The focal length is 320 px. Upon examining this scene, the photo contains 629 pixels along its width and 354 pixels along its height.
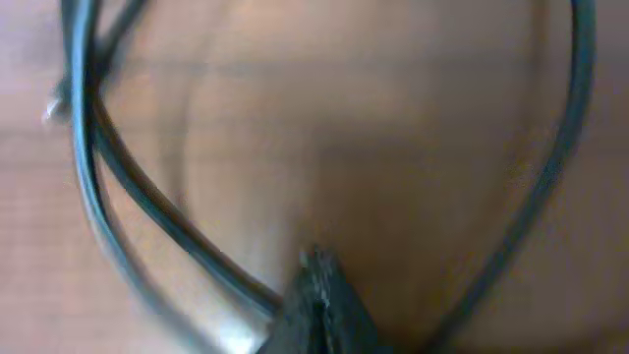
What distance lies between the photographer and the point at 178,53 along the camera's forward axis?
11.1cm

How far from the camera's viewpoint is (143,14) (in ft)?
0.37

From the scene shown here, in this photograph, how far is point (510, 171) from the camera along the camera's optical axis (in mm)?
94

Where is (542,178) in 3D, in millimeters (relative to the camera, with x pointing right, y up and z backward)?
(68, -1, -93)

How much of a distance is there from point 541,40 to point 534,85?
0.044ft

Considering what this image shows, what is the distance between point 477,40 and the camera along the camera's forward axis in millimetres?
96

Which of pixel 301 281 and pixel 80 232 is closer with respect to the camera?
pixel 301 281

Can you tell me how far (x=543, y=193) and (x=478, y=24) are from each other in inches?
2.13

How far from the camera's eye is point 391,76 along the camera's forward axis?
0.10 meters

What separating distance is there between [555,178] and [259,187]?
8.9cm

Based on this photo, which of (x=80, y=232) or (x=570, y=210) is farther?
(x=80, y=232)

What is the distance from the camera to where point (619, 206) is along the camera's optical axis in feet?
0.29

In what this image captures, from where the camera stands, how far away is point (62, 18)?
118mm

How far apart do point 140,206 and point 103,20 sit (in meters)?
0.07

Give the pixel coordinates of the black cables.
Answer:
(582, 59)

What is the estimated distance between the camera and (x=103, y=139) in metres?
0.11

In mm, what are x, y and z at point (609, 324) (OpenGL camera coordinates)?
(83, -42, -89)
